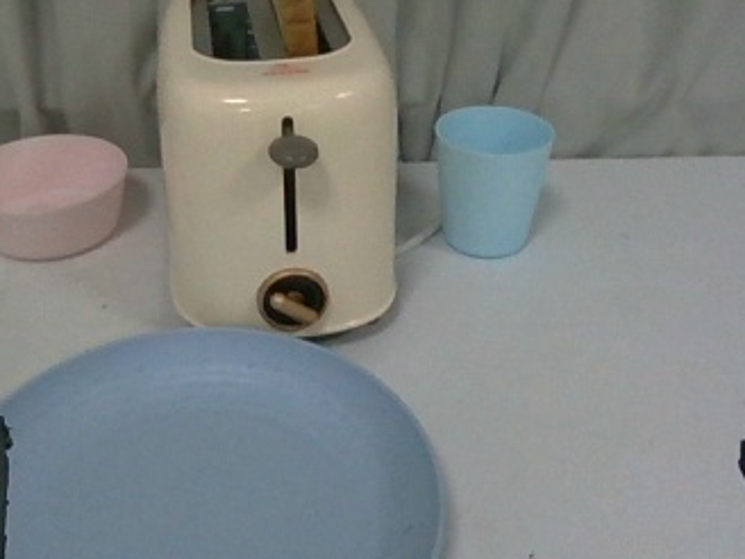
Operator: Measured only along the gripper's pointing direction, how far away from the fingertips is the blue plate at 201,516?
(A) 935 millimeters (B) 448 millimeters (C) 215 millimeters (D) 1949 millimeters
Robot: C
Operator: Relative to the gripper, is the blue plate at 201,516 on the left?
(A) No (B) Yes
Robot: B
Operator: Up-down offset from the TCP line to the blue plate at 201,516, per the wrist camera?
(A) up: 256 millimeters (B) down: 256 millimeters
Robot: B
